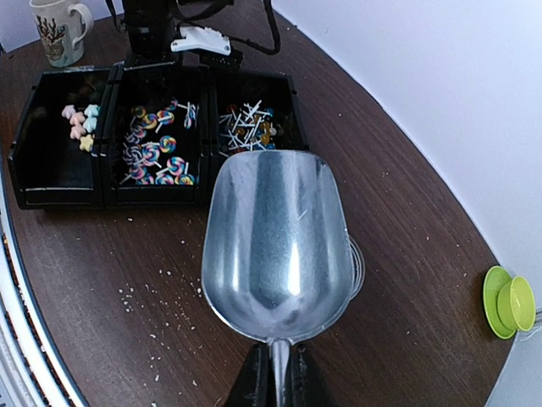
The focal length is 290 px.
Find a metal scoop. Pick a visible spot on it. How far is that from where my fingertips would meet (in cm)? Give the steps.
Where the fingertips would meet: at (280, 355), depth: about 9.2 cm
Metal scoop: at (277, 275), depth: about 11.3 cm
Forward = object depth - fingertip depth = 11.3 - 9.2 = 2.1 cm
Right of the fingertips: about -0.1 cm
Down from the fingertips: about -2.5 cm
Distance = sqrt(forward^2 + right^2 + down^2) = sqrt(2.1^2 + (-0.1)^2 + (-2.5)^2) = 3.3 cm
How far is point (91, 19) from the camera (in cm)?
33.0
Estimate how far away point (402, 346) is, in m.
0.347
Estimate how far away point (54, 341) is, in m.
0.227
